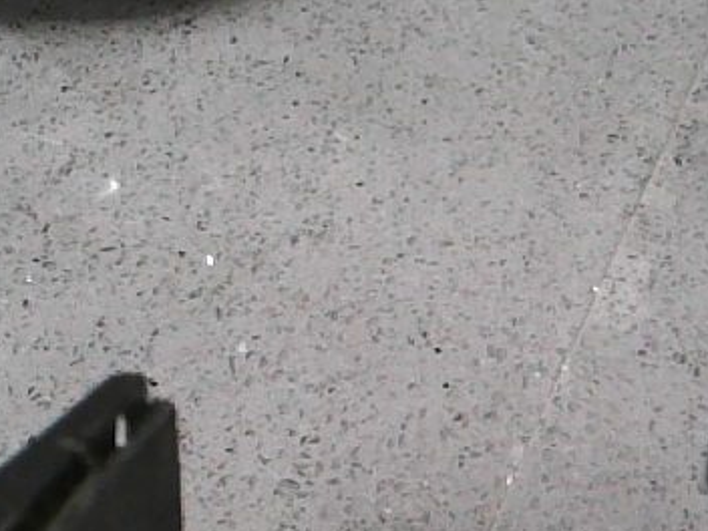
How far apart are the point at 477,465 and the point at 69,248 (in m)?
0.14

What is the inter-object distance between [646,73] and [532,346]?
0.11m

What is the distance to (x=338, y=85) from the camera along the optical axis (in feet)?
1.08

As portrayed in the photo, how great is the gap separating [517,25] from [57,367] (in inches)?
7.30

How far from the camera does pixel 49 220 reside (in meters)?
0.31

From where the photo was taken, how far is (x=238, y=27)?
341 mm

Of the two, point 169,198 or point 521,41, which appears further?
point 521,41

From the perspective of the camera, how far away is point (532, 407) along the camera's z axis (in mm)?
283

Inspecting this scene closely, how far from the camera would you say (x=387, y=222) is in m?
0.31

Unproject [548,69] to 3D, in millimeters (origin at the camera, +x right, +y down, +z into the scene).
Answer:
(66, -67, 330)

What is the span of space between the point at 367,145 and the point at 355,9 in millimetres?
57

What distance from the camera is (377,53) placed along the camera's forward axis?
1.098 ft

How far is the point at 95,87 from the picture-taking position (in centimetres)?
33.2

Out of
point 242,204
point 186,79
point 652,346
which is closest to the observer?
point 652,346

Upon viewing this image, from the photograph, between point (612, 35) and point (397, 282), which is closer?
point (397, 282)

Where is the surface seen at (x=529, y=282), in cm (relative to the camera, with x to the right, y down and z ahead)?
(5.3, 0.5, 29.8)

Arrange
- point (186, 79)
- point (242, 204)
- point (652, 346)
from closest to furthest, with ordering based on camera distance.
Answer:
1. point (652, 346)
2. point (242, 204)
3. point (186, 79)

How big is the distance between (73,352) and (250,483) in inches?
2.55

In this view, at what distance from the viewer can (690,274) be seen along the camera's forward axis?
0.30 meters

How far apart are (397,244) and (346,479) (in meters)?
0.07

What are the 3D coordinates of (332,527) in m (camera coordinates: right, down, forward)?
(-0.005, 0.069, 0.272)

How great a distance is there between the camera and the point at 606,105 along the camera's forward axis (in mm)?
323
